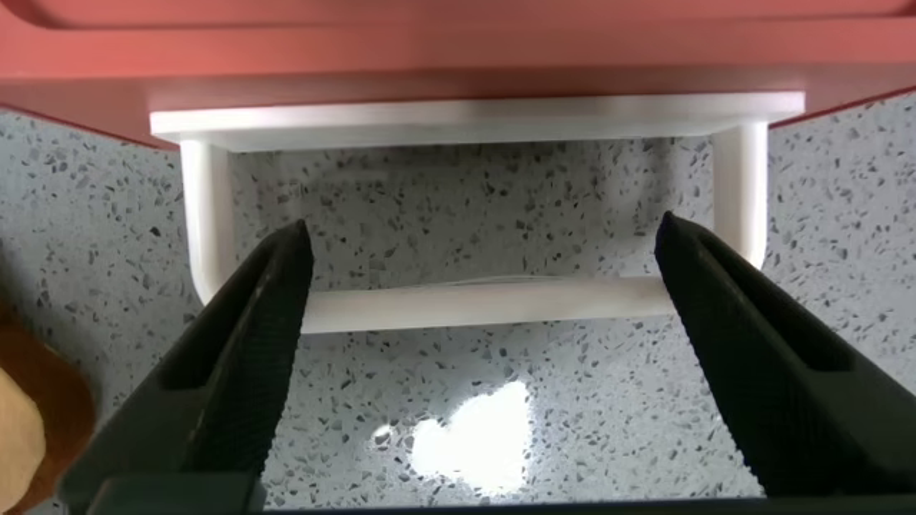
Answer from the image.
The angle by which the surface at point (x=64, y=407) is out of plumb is 2 degrees.
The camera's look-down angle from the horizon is 84 degrees.
